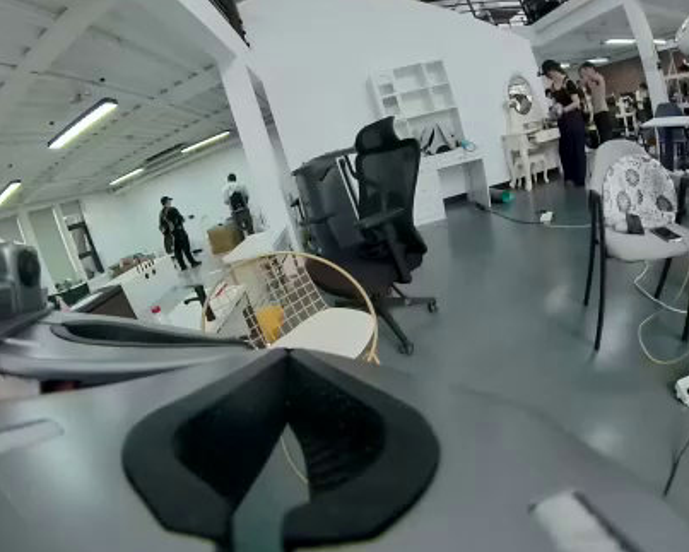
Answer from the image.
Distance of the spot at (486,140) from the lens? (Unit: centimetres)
300.1 centimetres

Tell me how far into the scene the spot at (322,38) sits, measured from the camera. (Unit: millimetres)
2470 millimetres

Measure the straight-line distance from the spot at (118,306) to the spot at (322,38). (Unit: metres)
4.112 metres

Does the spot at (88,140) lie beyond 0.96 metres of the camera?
Yes

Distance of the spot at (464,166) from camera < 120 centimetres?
No

